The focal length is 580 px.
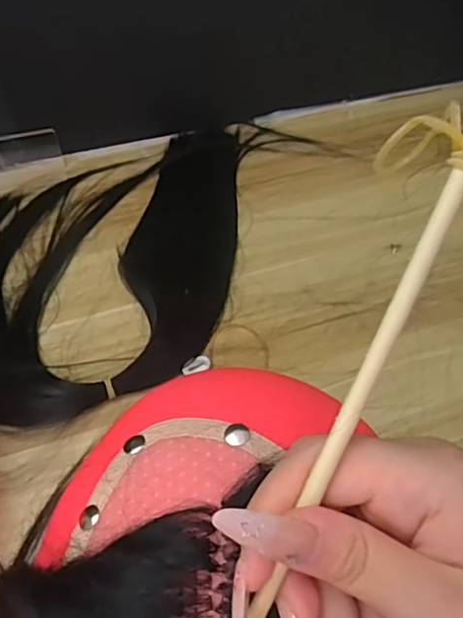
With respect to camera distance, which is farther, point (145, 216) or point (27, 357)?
point (145, 216)

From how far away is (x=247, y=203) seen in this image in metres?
0.49

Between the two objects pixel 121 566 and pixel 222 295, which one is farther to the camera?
pixel 222 295

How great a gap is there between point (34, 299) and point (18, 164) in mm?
150

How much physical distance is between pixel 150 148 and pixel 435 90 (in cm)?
28.3

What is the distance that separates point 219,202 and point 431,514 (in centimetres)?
36.4

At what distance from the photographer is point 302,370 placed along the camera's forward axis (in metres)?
0.39

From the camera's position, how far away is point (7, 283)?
17.02 inches

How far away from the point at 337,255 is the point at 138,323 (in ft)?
0.53

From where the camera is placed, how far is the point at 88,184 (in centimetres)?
50.4

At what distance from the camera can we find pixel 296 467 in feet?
0.55

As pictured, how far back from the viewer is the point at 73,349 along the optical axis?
1.293ft

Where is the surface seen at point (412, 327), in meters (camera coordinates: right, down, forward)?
(0.126, 0.014, 0.400)

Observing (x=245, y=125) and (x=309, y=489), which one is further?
(x=245, y=125)

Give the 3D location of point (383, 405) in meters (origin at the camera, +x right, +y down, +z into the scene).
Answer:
(0.097, 0.062, 0.364)

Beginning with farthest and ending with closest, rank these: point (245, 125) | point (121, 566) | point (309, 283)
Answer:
point (245, 125), point (309, 283), point (121, 566)

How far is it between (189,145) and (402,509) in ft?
1.41

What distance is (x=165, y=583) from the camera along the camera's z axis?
0.613ft

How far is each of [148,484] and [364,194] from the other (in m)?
0.36

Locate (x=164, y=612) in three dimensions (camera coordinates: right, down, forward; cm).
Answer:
(-2.2, 10.0, 18.3)

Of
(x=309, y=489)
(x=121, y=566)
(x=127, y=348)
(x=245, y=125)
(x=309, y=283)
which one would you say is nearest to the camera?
(x=309, y=489)

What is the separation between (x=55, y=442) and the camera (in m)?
0.35

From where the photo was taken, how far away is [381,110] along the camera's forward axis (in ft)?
1.89
